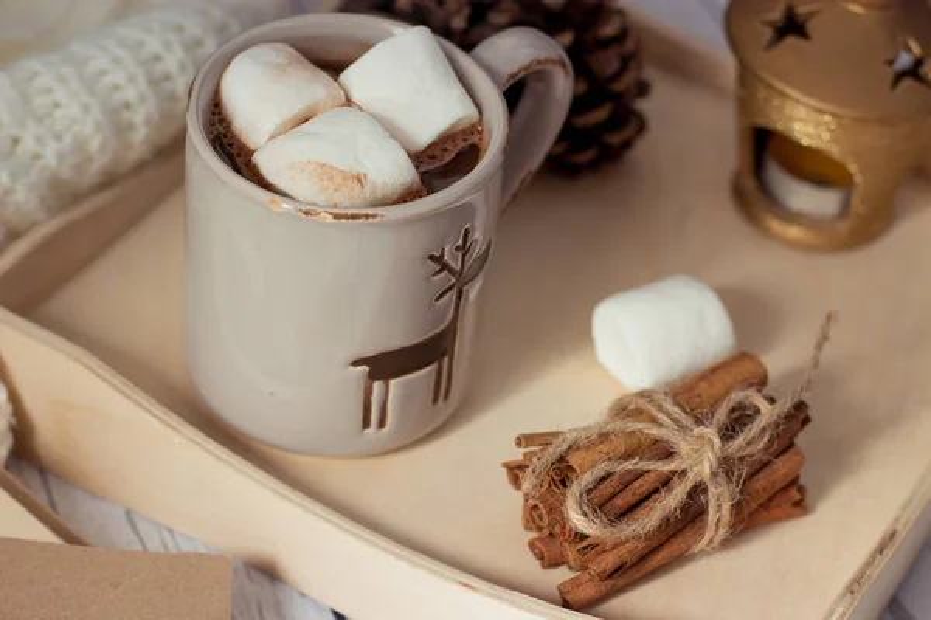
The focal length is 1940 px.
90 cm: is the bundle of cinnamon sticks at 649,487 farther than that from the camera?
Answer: No.
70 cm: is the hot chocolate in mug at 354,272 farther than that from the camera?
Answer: No.
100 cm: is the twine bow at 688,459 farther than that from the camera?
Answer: No.
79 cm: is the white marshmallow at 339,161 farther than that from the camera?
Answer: No.
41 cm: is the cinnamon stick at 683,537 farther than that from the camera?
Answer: Yes.
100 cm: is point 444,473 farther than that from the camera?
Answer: No.
